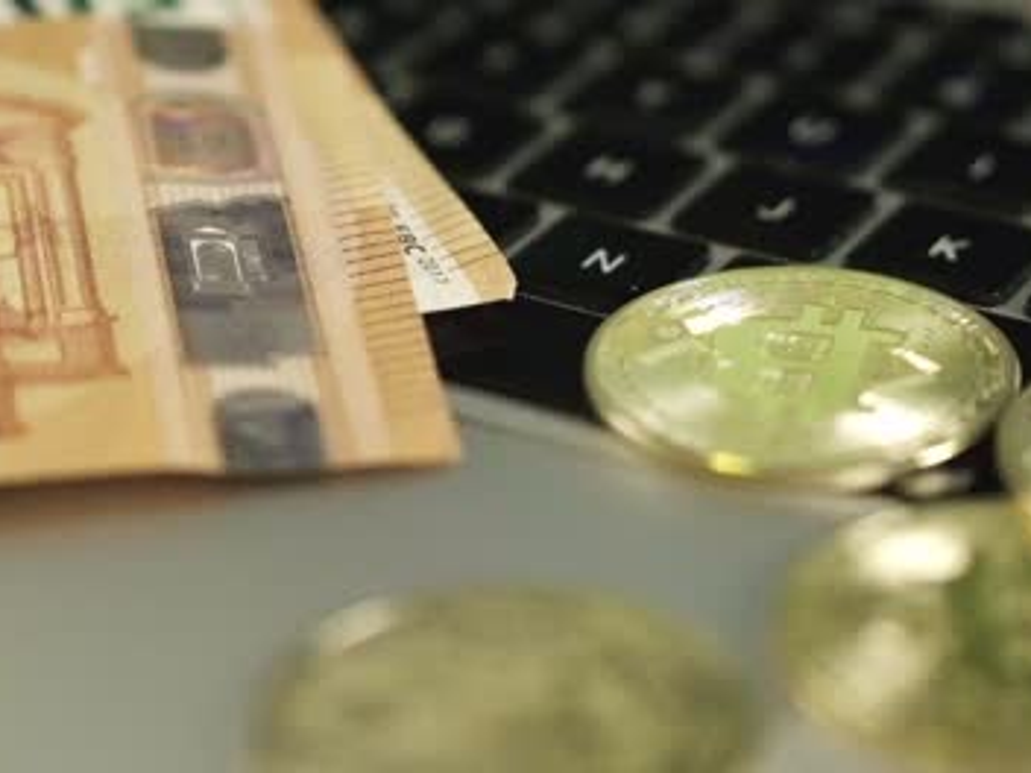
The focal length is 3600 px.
The true length of the black keyboard key at [777, 215], not its pixel size, is 1.6 centimeters.
The camera's distance to the black keyboard key at [777, 215] comes out to 31.6 centimeters.
